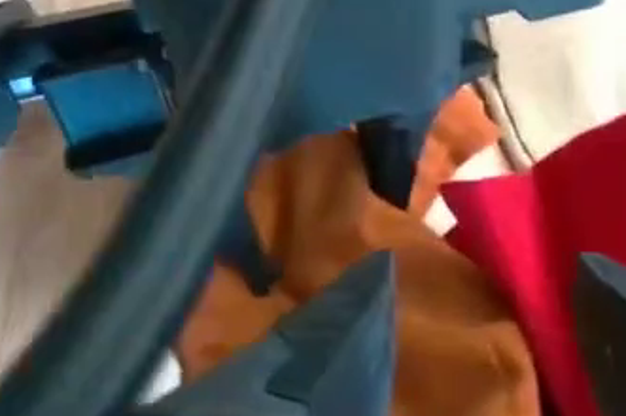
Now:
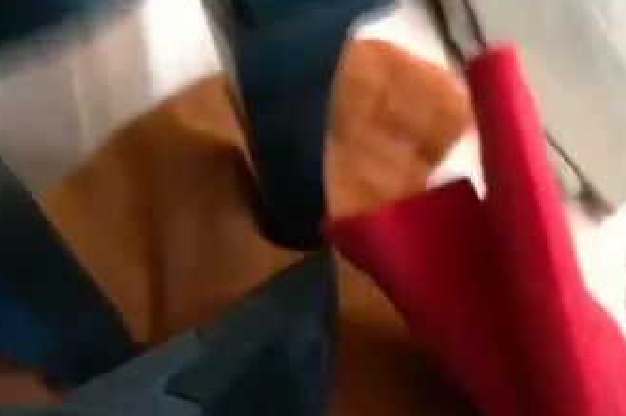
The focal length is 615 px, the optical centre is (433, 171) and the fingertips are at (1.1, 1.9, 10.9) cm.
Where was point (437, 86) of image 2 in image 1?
[471, 112]
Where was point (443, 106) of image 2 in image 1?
[473, 125]
